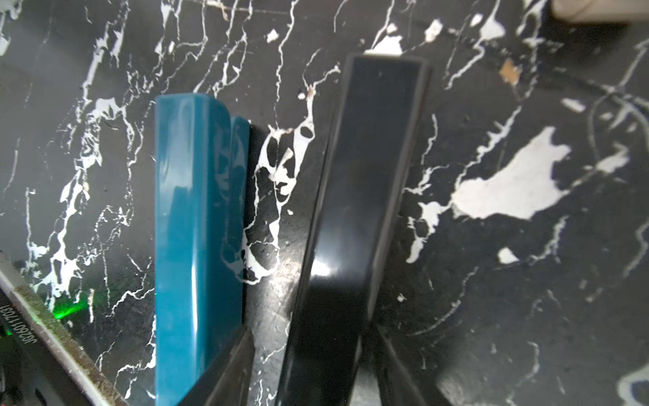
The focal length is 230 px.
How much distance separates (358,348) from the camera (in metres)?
0.071

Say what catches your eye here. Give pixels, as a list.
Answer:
- black pliers (361, 211)

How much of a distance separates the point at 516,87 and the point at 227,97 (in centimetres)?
13.0

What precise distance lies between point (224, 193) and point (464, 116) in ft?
0.341

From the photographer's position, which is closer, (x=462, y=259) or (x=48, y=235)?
(x=462, y=259)

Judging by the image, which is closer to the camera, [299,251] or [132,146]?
[299,251]

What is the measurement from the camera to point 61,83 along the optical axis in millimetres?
161

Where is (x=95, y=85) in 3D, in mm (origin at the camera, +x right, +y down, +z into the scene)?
(-147, -74, 151)

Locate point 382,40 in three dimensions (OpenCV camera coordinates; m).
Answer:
(0.029, -0.068, 0.100)

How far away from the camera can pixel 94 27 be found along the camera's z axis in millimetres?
151

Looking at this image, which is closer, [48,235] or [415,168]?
[415,168]

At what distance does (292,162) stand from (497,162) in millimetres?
86

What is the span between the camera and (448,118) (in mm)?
93

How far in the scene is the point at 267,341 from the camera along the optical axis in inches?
4.58

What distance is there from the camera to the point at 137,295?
14.2cm

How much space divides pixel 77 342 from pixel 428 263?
23.3 cm

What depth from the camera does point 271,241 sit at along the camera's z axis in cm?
11.5

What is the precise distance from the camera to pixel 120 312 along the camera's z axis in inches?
5.75
